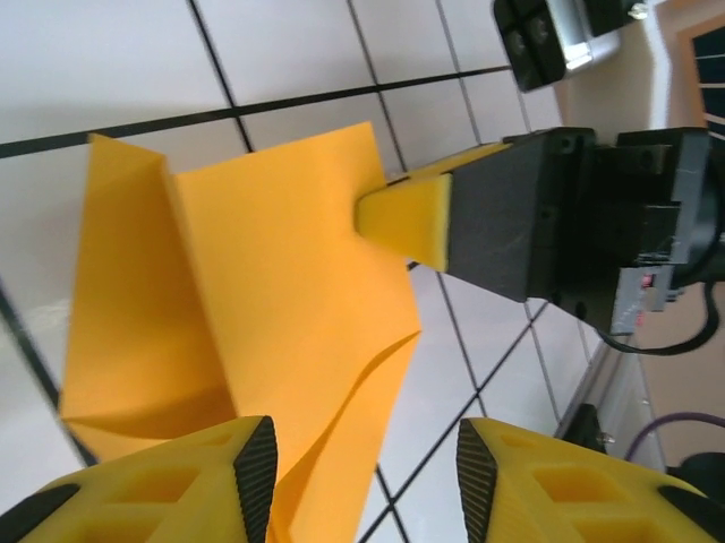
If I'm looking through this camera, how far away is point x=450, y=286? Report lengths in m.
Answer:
0.284 metres
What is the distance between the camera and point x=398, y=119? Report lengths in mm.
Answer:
263 millimetres
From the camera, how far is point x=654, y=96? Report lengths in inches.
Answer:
6.1 inches
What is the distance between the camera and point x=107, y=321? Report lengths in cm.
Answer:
14.2 centimetres
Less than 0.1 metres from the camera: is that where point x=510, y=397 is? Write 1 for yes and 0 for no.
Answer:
0
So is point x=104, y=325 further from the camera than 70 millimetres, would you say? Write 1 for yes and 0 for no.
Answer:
1
